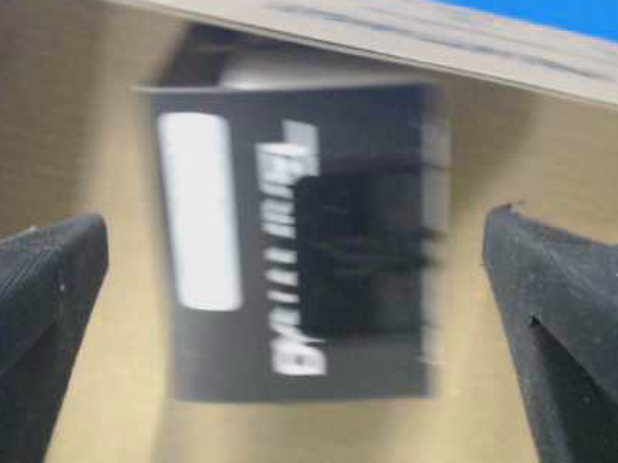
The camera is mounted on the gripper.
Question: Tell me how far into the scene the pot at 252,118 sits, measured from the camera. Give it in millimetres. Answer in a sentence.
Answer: I don't see the pot anywhere in the frame.

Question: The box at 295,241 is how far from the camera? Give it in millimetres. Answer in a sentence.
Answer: I'd estimate 172 mm.

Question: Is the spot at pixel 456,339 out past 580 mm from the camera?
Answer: No

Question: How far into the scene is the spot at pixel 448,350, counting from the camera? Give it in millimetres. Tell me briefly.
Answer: Looks like 235 mm.

